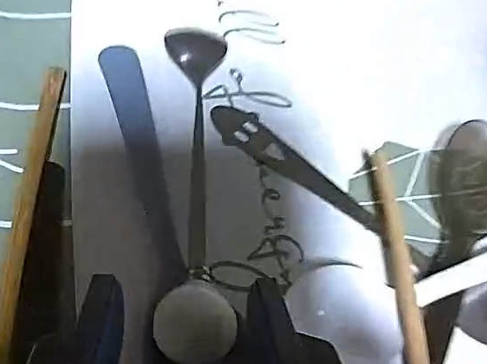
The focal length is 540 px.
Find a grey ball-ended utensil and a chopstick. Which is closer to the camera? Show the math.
Grey ball-ended utensil: pixel (195, 326), depth ≈ 14.2 cm
Chopstick: pixel (401, 268), depth ≈ 16.5 cm
Compare the depths: 14.2 < 16.5
Answer: grey ball-ended utensil
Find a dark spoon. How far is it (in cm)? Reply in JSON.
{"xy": [197, 56], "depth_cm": 21.1}
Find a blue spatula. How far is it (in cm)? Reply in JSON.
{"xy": [135, 134], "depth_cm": 18.7}
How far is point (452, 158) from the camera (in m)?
0.193
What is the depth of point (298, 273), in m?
0.162
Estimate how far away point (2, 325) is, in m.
0.142
